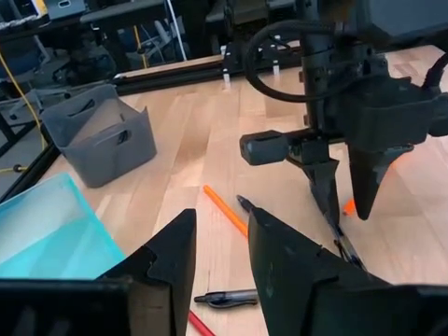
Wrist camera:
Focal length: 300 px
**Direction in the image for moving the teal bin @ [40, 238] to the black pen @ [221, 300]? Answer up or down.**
Down

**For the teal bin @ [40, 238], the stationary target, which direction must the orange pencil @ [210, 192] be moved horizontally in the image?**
Left

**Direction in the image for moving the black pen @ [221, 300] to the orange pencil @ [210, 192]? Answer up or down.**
Up

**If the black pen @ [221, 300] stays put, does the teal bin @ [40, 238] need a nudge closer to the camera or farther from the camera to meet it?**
Closer

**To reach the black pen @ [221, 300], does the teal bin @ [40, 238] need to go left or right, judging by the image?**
Right

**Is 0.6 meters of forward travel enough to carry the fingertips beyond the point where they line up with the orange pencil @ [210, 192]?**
Yes

